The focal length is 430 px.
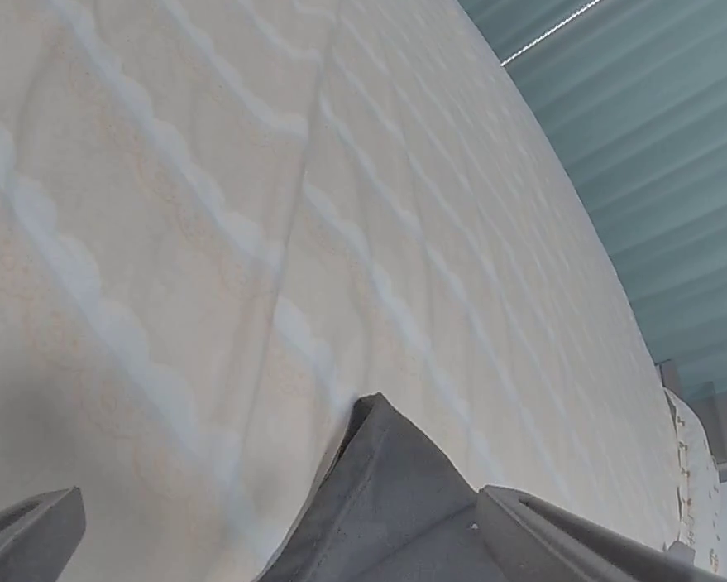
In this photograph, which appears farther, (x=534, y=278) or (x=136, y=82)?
(x=534, y=278)

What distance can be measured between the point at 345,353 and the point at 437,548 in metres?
0.117

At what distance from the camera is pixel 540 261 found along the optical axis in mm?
566

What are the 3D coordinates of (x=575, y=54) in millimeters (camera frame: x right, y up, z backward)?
(700, 736, -1233)

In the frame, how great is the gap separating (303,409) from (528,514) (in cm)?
12.3

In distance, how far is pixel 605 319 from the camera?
32.26 inches

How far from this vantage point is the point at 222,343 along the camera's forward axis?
0.537 ft

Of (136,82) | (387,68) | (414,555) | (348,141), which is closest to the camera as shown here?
(136,82)

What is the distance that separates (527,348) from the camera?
1.380 ft

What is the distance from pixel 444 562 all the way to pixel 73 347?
0.702 feet

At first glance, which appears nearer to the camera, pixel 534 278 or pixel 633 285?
pixel 534 278

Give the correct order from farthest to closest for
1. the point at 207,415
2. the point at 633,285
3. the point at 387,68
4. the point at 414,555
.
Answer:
the point at 633,285 > the point at 387,68 > the point at 414,555 > the point at 207,415

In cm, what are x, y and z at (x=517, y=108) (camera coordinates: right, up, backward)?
(35.8, 40.4, -92.9)

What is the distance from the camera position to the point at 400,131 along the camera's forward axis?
37.6 cm

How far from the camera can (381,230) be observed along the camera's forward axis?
28.6 cm

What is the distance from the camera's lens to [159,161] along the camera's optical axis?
17.1 cm

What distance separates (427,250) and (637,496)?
657mm

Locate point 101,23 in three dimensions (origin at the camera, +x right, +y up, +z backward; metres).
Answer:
(-0.128, 0.139, -0.170)

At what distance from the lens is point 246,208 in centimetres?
20.0

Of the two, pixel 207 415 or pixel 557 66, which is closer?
pixel 207 415

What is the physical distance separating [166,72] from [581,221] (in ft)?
3.344

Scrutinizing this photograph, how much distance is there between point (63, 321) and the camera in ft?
0.390

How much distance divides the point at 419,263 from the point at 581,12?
136.1cm
